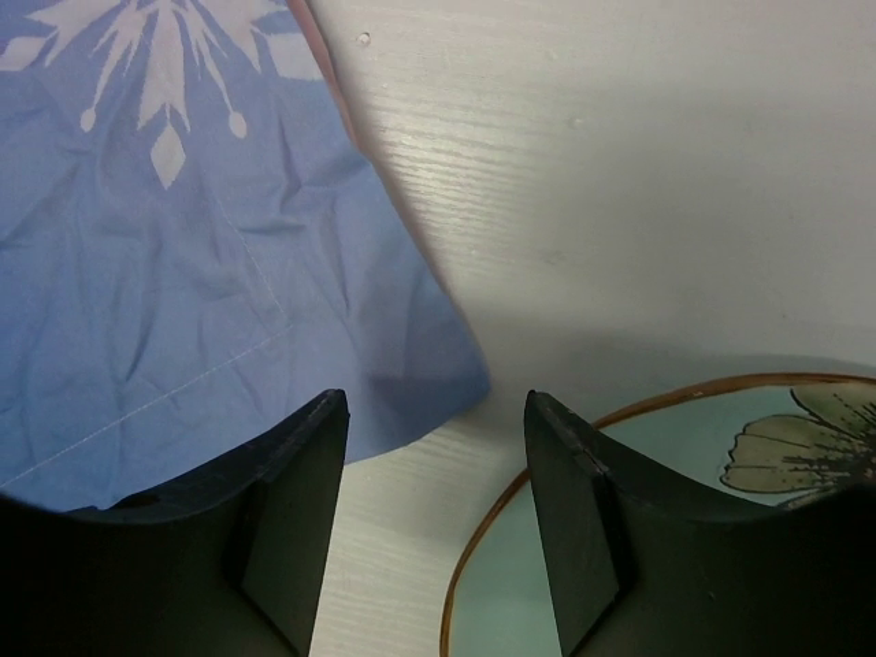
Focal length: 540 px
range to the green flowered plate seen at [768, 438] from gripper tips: 9 cm.
